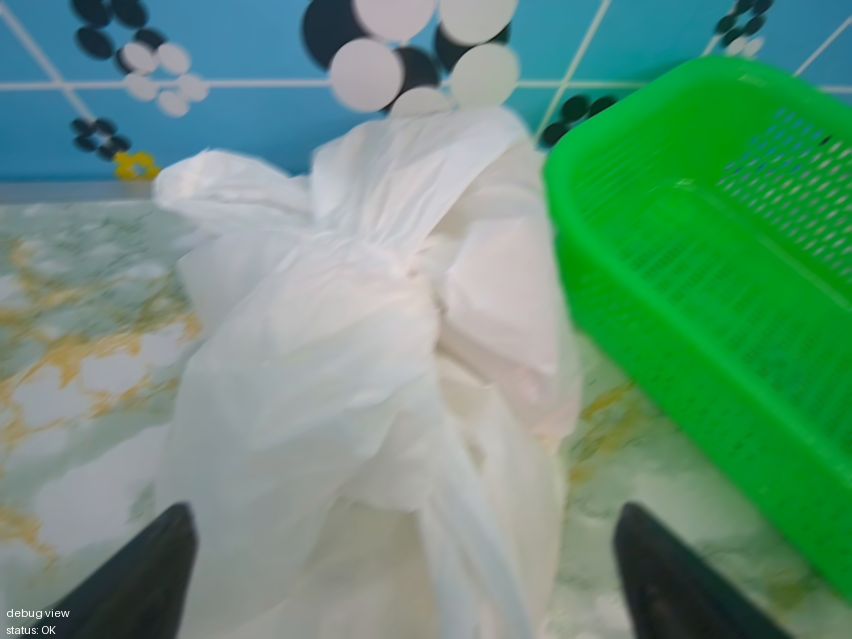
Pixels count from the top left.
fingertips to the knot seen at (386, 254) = 89 millimetres
